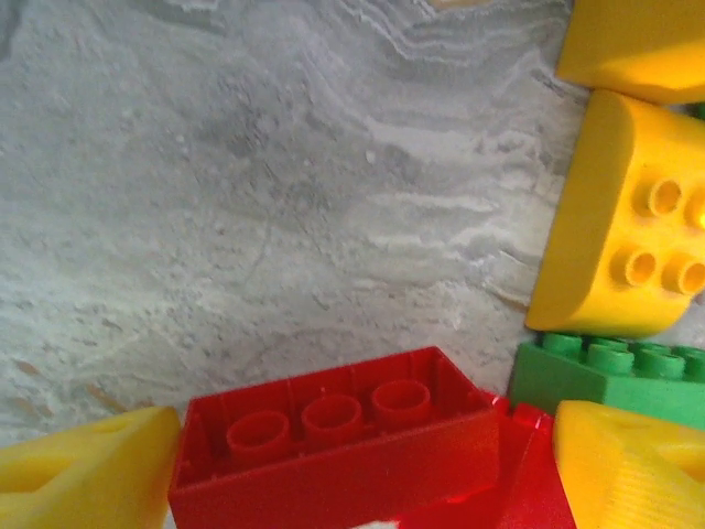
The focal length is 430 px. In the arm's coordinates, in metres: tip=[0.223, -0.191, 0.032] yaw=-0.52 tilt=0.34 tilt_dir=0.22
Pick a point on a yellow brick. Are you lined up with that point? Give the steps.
Yellow brick: at (622, 219)
Where the gripper would land: (363, 427)
Error right in the picture ≈ 0.061 m
Error up in the picture ≈ 0.043 m
Picture right, in the arm's axes = (cos(yaw), sin(yaw)) = (cos(-0.52), sin(-0.52)) = (0.868, -0.497)
Picture up, in the arm's axes = (-sin(yaw), cos(yaw)) = (0.497, 0.868)
Move = error right * picture right + error up * picture up = 0.061 * (0.868, -0.497) + 0.043 * (0.497, 0.868) = (0.074, 0.007) m
Target = tip + move = (0.223, -0.191) + (0.074, 0.007) = (0.297, -0.184) m
Distance to move = sqrt(0.074^2 + 0.007^2) = 0.074 m
Lined up (within 0.02 m)? 0.074 >= 0.02, so no
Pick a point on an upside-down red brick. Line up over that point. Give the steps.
Upside-down red brick: at (331, 442)
Where the gripper would land: (363, 427)
Error right in the picture ≈ -0.008 m
Error up in the picture ≈ 0.004 m
Picture right, in the arm's axes = (cos(yaw), sin(yaw)) = (cos(-0.52), sin(-0.52)) = (0.868, -0.497)
Picture up, in the arm's axes = (-sin(yaw), cos(yaw)) = (0.497, 0.868)
Move = error right * picture right + error up * picture up = -0.008 * (0.868, -0.497) + 0.004 * (0.497, 0.868) = (-0.005, 0.007) m
Target = tip + move = (0.223, -0.191) + (-0.005, 0.007) = (0.218, -0.184) m
Distance to move = sqrt((-0.005)^2 + 0.007^2) = 0.009 m
Lined up before moving (within 0.02 m)? 0.009 < 0.02, so yes
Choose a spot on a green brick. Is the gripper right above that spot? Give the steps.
Green brick: at (606, 374)
Where the gripper would land: (363, 427)
Error right in the picture ≈ 0.058 m
Error up in the picture ≈ 0.007 m
Picture right, in the arm's axes = (cos(yaw), sin(yaw)) = (cos(-0.52), sin(-0.52)) = (0.868, -0.497)
Picture up, in the arm's axes = (-sin(yaw), cos(yaw)) = (0.497, 0.868)
Move = error right * picture right + error up * picture up = 0.058 * (0.868, -0.497) + 0.007 * (0.497, 0.868) = (0.054, -0.023) m
Target = tip + move = (0.223, -0.191) + (0.054, -0.023) = (0.277, -0.214) m
Distance to move = sqrt(0.054^2 + (-0.023)^2) = 0.059 m
Lined up (within 0.02 m)? 0.059 >= 0.02, so no
